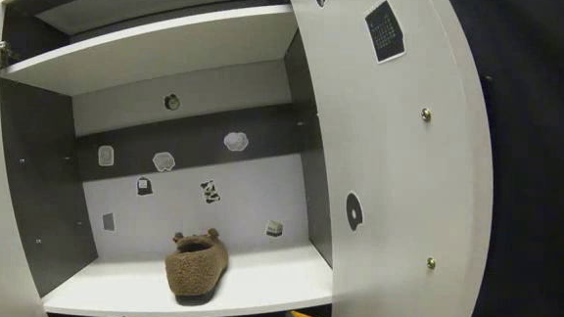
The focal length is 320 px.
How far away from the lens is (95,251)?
1.989ft

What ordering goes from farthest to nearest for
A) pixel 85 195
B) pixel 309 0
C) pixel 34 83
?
1. pixel 85 195
2. pixel 34 83
3. pixel 309 0

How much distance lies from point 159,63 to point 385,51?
1.561 feet

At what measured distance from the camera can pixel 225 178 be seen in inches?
26.40

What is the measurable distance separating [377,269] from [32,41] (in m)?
0.697

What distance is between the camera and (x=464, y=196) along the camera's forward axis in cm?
14.6

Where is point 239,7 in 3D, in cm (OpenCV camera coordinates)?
(-7.5, -39.3, 63.6)

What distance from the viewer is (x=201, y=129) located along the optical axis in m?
0.662

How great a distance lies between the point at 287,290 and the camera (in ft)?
1.464

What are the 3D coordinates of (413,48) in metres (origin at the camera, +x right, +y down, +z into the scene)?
(0.084, -0.074, 0.168)

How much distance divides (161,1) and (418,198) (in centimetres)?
63.9

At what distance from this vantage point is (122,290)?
446 millimetres

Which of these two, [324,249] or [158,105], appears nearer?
[324,249]

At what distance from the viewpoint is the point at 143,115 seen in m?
0.640

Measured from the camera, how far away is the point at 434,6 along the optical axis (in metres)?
0.135

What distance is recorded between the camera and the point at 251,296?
43.3cm

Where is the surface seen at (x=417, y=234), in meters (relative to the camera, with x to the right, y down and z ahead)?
(0.097, 0.056, 0.198)

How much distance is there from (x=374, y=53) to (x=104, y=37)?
1.277 ft

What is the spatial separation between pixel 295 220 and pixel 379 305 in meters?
0.445

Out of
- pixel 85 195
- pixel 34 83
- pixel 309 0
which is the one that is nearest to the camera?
pixel 309 0

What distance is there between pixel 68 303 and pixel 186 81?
0.568 metres

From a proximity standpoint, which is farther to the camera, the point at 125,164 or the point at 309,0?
the point at 125,164

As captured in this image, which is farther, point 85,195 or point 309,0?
point 85,195
